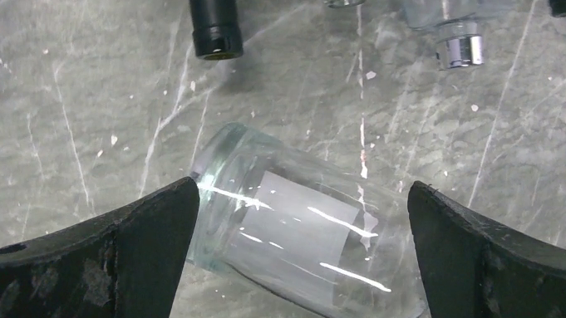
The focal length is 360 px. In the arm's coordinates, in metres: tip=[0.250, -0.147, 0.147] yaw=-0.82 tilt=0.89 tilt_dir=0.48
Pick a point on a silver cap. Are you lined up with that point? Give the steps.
Silver cap: at (460, 50)
Spot straight below the gripper: (252, 155)
Offset right in the picture ~ 0.143 m
Offset up in the picture ~ 0.081 m
Picture right, in the arm's axes = (cos(yaw), sin(yaw)) = (cos(-0.82), sin(-0.82)) = (0.682, -0.731)
Picture up, in the arm's axes = (-sin(yaw), cos(yaw)) = (0.731, 0.682)
Move = offset right * picture right + offset up * picture up = 0.143 * (0.682, -0.731) + 0.081 * (0.731, 0.682) = (0.157, -0.049) m
Goal = tip + move = (0.250, -0.147) + (0.157, -0.049) = (0.407, -0.196) m
Distance to move = sqrt(0.157**2 + (-0.049)**2) = 0.164 m
Lined up (within 0.02 m)? 0.164 >= 0.02, so no
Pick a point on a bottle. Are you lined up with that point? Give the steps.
Bottle: at (445, 12)
Spot straight below the gripper: (252, 155)
Offset right in the picture ~ 0.130 m
Offset up in the picture ~ 0.107 m
Picture right, in the arm's axes = (cos(yaw), sin(yaw)) = (cos(-0.82), sin(-0.82)) = (0.682, -0.731)
Picture up, in the arm's axes = (-sin(yaw), cos(yaw)) = (0.731, 0.682)
Move = offset right * picture right + offset up * picture up = 0.130 * (0.682, -0.731) + 0.107 * (0.731, 0.682) = (0.167, -0.022) m
Goal = tip + move = (0.250, -0.147) + (0.167, -0.022) = (0.417, -0.169) m
Distance to move = sqrt(0.167**2 + (-0.022)**2) = 0.168 m
Lined up (within 0.02 m)? 0.168 >= 0.02, so no
